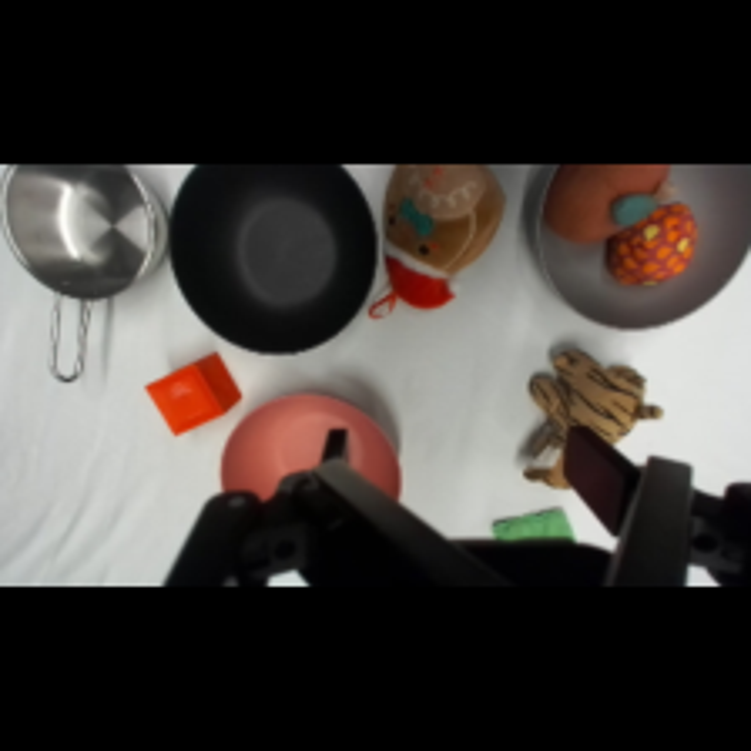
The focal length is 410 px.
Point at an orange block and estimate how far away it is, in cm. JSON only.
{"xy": [192, 390], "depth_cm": 38.3}
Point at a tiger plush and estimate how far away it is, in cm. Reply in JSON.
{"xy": [591, 403], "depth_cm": 36.2}
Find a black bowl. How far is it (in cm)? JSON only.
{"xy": [273, 253], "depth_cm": 39.6}
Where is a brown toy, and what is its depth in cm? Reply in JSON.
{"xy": [440, 226], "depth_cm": 33.3}
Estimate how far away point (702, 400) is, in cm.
42.5
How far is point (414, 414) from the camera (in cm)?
43.6
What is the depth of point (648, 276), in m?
0.350
